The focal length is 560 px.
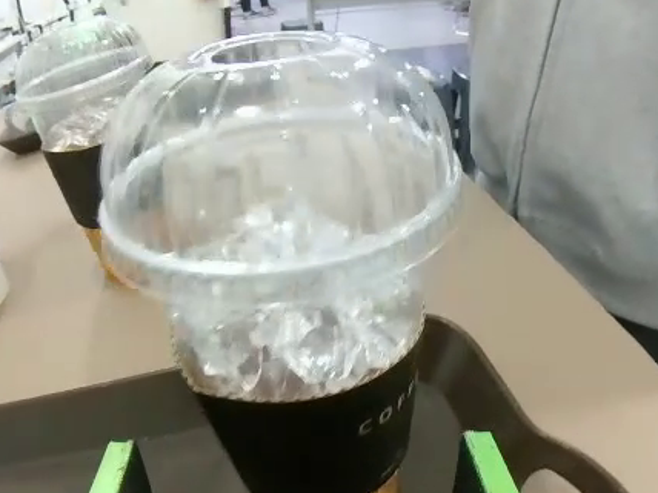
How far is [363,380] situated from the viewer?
13.5cm

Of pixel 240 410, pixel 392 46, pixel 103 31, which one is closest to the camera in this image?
pixel 240 410

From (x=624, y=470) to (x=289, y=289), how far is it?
19.3cm

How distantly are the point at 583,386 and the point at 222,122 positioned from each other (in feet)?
0.748

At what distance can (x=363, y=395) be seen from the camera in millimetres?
138

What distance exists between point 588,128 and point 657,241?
0.101 meters

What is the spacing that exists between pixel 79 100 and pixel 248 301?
0.233 metres

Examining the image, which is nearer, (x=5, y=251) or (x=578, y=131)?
(x=578, y=131)

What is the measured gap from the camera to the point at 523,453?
0.682 feet

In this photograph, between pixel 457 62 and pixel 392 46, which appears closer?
pixel 457 62

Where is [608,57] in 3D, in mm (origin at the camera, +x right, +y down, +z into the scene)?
(196, -138, 347)

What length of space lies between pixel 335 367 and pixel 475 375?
0.135 metres

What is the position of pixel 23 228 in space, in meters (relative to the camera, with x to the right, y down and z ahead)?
(-0.286, -0.020, 0.469)

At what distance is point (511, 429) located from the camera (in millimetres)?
218

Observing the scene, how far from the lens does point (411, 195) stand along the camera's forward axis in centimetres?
11.9

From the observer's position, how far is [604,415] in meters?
0.239

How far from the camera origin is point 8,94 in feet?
9.282

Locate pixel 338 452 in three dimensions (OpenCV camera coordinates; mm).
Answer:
(2, 58, 149)

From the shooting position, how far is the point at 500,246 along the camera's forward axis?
368 millimetres

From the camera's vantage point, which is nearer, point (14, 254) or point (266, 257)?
point (266, 257)

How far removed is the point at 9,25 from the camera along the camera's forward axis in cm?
222.7

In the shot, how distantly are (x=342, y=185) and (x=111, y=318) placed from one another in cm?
27.7

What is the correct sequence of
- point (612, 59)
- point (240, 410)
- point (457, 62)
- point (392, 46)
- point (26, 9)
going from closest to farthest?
point (240, 410), point (612, 59), point (26, 9), point (457, 62), point (392, 46)
